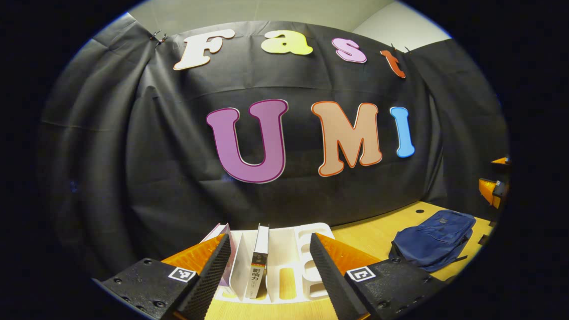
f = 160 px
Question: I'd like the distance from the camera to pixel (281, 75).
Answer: Looks like 0.535 m.

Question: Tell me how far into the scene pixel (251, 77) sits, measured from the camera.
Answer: Depth: 0.523 m.

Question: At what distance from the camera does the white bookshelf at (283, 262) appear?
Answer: Roughly 0.454 m.

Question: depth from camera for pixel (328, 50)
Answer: Roughly 0.564 m.

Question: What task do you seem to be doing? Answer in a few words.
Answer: Handling books in a white rack

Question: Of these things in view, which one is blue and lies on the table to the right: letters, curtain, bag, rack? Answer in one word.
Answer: Bag

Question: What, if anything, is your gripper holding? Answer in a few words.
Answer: Nothing, it looks empty

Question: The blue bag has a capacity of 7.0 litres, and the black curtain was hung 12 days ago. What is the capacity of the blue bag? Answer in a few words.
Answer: 7.0 litres

